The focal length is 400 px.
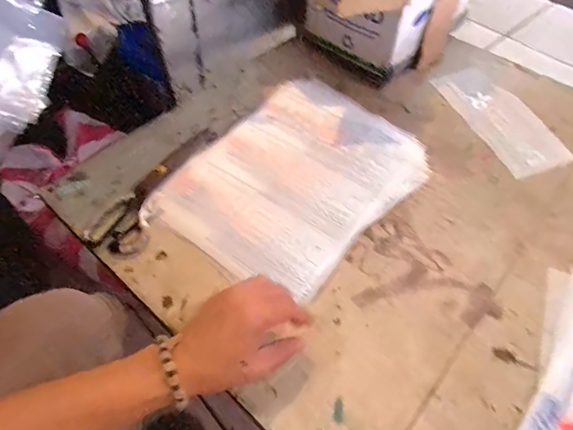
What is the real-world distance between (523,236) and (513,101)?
28.7 cm

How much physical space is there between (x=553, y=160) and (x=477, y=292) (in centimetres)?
28.2

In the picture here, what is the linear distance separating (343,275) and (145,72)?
3.582 feet

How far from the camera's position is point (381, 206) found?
568 mm

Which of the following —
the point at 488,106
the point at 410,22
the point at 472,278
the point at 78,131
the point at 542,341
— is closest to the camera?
the point at 542,341

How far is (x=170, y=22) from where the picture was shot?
66.4 cm

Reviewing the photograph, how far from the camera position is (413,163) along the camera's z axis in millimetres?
611

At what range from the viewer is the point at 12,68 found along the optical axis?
2.332ft

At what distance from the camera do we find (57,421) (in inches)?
12.14

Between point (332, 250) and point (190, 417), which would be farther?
point (190, 417)

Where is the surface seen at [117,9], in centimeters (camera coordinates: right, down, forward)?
(-50.3, -61.3, 118.6)

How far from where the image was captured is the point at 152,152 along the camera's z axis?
0.62 metres

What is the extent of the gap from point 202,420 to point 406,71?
2.386 feet

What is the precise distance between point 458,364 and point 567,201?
0.31m

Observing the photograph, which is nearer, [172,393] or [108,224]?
[172,393]

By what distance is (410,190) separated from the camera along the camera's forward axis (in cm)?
58.7

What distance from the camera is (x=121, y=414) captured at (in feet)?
1.05

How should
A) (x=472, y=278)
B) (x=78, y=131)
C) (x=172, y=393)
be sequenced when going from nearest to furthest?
(x=172, y=393)
(x=472, y=278)
(x=78, y=131)

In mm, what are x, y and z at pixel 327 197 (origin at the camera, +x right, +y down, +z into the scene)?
(59, -25, 571)

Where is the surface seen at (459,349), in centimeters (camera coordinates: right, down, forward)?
(19.7, 15.3, 45.3)

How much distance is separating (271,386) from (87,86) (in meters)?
1.11

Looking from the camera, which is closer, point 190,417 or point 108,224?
point 108,224

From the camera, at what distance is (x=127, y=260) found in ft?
1.62
